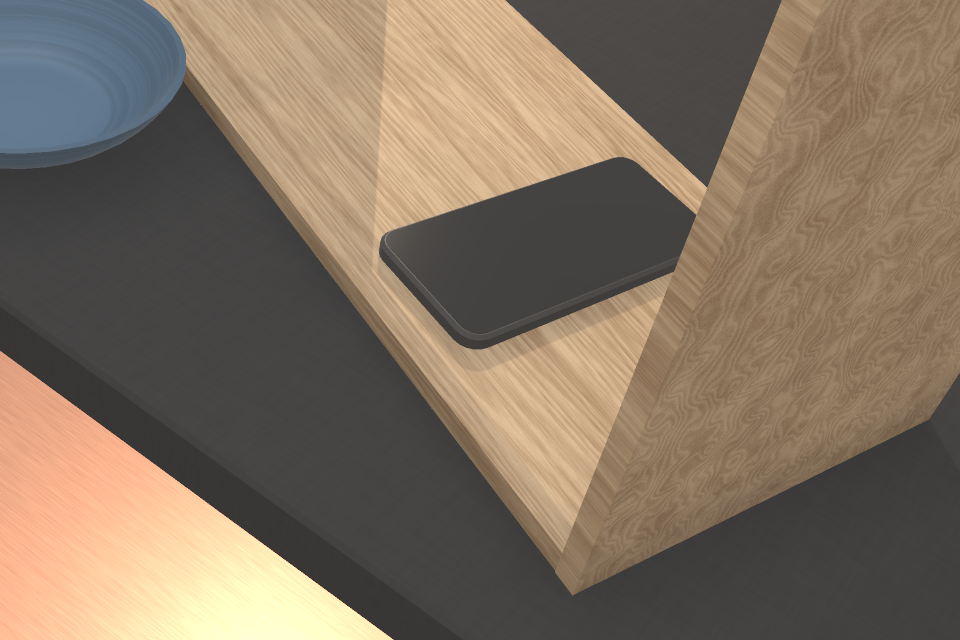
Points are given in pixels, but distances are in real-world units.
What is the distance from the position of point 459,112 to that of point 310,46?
0.08 m

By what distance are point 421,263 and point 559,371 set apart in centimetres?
7.0

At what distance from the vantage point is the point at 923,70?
307mm

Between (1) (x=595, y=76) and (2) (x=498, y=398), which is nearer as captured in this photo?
(2) (x=498, y=398)

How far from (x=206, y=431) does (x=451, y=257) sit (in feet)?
0.41

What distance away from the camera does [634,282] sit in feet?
1.69

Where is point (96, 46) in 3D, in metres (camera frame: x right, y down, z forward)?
(-0.176, -0.125, 0.569)

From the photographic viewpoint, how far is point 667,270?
525 millimetres

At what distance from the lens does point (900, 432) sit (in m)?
0.50

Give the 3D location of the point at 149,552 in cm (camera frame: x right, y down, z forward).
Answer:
(-38.7, 27.2, 145.3)

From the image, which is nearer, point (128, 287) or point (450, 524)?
point (450, 524)

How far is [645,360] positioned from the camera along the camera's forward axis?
347 millimetres

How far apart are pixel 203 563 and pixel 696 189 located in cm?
103.4

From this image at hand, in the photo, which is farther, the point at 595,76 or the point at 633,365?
the point at 595,76

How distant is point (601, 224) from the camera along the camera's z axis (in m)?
0.53

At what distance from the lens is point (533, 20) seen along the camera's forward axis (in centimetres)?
68.2

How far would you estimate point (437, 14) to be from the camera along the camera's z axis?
0.65 meters
